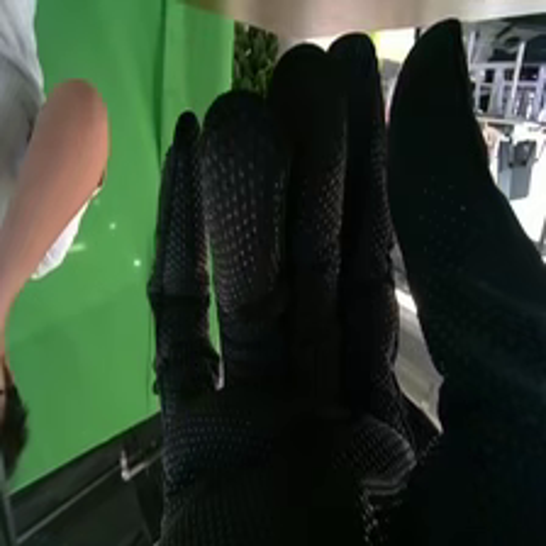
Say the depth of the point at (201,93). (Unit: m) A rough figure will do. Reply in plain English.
The point at (201,93) sits about 1.3 m away.

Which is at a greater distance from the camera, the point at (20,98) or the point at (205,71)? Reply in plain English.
It would be the point at (205,71).

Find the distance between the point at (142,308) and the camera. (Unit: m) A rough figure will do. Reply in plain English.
I'd estimate 1.4 m.

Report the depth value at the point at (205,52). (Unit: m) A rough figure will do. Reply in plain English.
The point at (205,52) sits about 1.3 m away.

